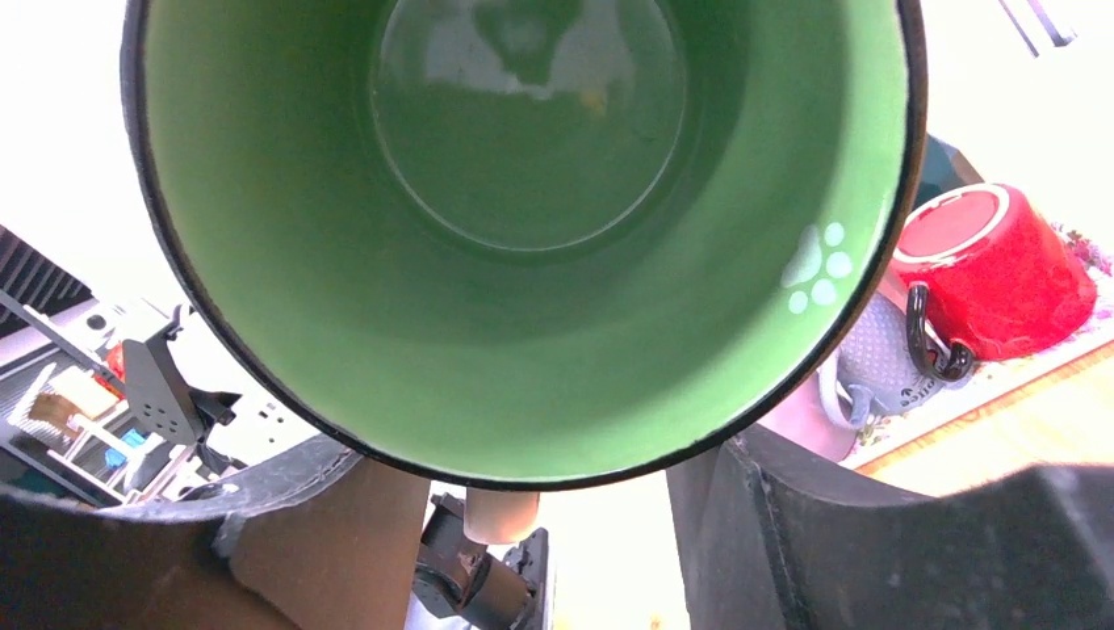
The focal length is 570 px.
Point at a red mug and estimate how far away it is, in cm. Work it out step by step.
Location: (1004, 294)
Edges: (958, 190), (1016, 357)
Size in the image = sqrt((1016 - 958)^2 + (357 - 190)^2) = 177 px
True size ≈ 11.4 cm
Depth = focal length * true size / size in the image = 570 * 11.4 / 177 = 36.7 cm
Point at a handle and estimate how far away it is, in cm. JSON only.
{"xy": [960, 360], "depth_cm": 36.6}
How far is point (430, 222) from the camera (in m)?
0.127
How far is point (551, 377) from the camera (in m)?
0.104
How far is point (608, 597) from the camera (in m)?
0.493
